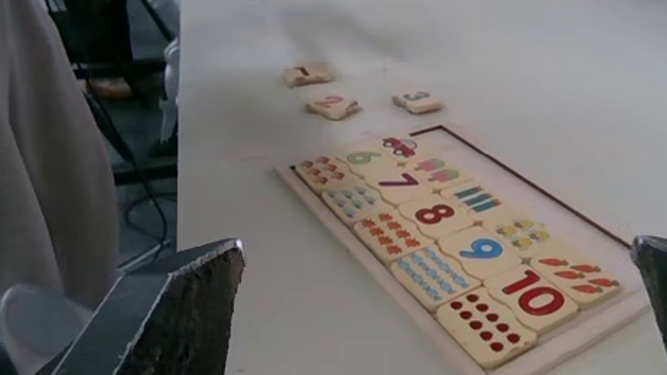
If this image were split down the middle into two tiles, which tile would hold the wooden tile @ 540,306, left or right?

Right

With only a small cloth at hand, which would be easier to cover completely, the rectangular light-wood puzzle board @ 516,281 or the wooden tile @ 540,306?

The wooden tile

